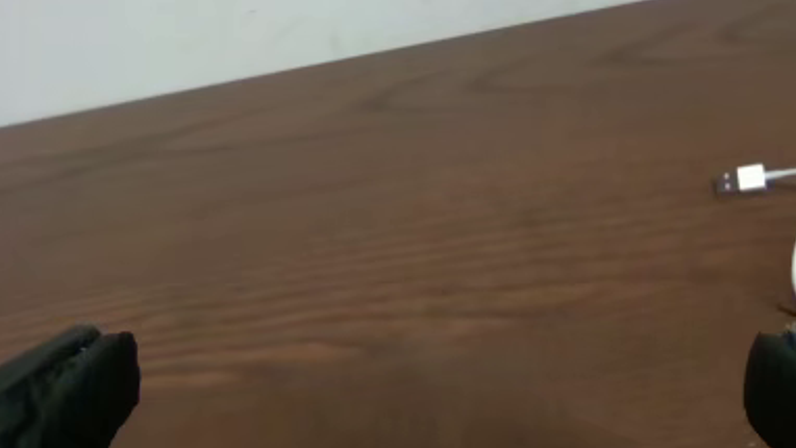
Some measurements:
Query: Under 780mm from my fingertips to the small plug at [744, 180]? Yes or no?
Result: Yes
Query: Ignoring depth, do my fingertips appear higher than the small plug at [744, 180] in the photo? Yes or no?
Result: No
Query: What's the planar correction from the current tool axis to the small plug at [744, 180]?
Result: Right by 165mm, down by 119mm
